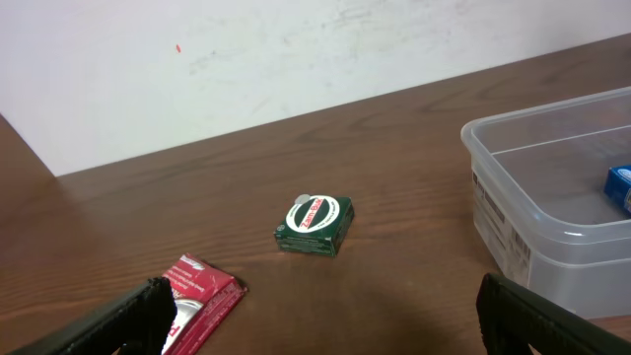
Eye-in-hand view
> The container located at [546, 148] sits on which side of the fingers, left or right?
Right.
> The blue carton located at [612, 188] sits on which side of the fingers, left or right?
Right.
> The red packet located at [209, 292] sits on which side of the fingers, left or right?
Left.
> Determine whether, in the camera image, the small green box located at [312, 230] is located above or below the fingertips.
Above.
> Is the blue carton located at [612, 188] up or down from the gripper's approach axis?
Down.
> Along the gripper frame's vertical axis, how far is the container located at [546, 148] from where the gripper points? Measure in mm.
Down 24 mm.
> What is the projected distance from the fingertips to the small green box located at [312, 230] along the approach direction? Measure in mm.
186 mm.
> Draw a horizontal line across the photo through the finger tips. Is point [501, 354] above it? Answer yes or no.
No.
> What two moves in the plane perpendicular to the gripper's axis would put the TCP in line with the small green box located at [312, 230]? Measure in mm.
Left 5 mm, down 110 mm.
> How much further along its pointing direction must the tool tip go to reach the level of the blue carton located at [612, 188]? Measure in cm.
16.8 cm.
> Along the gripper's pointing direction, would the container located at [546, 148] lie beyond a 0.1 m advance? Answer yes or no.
Yes.
